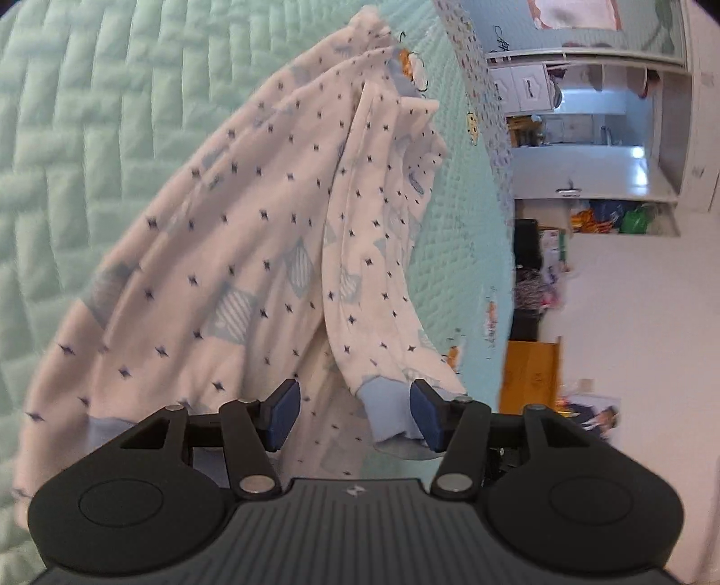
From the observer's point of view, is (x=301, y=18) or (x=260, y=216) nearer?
(x=260, y=216)

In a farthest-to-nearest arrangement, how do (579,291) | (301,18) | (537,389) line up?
(579,291) → (537,389) → (301,18)

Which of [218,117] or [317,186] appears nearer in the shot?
[218,117]

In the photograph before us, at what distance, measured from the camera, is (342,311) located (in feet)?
0.62

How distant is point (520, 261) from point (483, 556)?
83.61 inches

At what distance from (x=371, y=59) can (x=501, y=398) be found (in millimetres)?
1502

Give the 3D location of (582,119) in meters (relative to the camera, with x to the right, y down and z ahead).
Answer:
(3.821, -3.090, 3.978)

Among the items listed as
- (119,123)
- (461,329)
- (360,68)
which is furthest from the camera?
(461,329)

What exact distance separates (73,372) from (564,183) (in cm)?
303.4

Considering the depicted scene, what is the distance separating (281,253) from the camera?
16.2 centimetres

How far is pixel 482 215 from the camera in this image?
0.66m

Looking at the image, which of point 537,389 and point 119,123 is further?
point 537,389

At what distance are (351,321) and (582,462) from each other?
0.472ft

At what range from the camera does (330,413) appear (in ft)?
0.65

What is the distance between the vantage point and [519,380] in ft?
4.66

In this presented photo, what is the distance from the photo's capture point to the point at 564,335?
74.45 inches

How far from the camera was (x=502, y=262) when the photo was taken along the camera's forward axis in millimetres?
888

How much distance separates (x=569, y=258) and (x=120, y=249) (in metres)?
2.71

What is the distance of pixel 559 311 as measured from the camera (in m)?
1.99

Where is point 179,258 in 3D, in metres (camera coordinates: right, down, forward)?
(-0.069, -0.018, 0.119)

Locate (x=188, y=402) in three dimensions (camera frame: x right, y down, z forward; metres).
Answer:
(-0.067, 0.039, 0.119)

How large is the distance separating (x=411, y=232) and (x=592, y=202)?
2833 mm

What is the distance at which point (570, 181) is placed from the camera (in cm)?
223.5
